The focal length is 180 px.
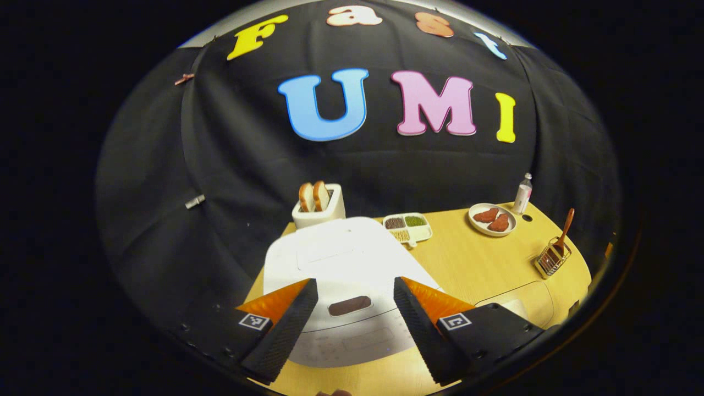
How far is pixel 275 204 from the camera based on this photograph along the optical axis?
0.718 m

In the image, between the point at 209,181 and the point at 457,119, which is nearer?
the point at 457,119

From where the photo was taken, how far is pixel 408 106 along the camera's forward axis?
51.3cm

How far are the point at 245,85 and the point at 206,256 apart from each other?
2.752ft

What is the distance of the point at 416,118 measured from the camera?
1.755 feet

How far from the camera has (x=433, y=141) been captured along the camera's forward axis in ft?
1.898

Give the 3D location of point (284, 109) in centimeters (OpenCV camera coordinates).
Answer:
(-24.3, -38.1, 52.0)

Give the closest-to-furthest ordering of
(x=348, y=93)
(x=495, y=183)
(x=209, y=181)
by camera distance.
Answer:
(x=348, y=93)
(x=209, y=181)
(x=495, y=183)

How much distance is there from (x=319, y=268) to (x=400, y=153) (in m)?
0.536

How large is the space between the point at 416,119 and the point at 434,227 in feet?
1.449

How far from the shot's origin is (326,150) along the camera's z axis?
608mm

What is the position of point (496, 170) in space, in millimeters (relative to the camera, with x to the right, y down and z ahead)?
(691, -173, 615)

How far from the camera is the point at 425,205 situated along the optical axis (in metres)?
0.717

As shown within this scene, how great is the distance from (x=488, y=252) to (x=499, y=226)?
0.148 m

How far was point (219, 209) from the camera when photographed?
645 millimetres

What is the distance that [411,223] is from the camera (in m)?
0.585

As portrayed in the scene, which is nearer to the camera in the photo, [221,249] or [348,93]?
[348,93]

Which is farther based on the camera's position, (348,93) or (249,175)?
(249,175)

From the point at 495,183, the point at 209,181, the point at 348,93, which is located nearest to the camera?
the point at 348,93

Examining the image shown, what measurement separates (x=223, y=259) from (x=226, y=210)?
279 mm

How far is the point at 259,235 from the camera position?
0.771 m

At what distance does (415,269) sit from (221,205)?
81.0cm

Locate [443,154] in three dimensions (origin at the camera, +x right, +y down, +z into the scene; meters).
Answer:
(0.360, -0.211, 0.602)
